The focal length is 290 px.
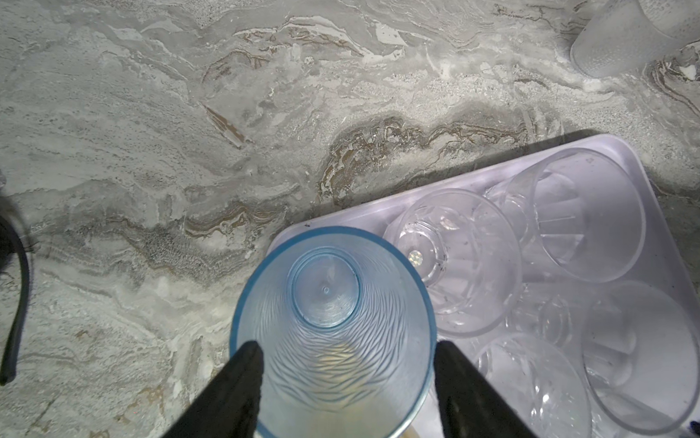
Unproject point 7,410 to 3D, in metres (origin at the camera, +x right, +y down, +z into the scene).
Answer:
(-0.253, 0.131, 0.227)

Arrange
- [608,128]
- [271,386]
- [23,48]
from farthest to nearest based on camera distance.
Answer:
[608,128]
[23,48]
[271,386]

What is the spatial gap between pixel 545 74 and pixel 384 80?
0.586ft

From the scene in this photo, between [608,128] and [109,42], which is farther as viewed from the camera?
[608,128]

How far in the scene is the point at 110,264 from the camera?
9.55 inches

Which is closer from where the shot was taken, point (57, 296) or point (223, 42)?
point (57, 296)

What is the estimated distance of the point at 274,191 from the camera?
262 millimetres

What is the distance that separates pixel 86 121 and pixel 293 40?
19.7cm

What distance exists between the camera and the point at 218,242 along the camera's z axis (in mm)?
253

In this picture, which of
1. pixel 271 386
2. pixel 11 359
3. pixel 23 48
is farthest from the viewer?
pixel 23 48

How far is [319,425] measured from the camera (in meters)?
0.120

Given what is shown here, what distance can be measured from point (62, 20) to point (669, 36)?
1.776ft

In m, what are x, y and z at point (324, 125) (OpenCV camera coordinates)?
(-0.025, -0.085, 0.272)

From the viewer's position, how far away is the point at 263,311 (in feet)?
0.399

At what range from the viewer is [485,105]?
29.2 centimetres

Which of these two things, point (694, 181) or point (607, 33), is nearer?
point (607, 33)

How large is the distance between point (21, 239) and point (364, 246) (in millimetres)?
292

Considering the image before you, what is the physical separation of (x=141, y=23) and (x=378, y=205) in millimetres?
276

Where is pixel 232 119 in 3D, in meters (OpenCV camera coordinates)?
(-0.110, -0.087, 0.264)

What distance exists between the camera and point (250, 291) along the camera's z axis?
0.117m

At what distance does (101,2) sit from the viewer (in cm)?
26.1

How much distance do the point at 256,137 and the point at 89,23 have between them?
18.6cm

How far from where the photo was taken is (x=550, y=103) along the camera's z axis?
0.982ft
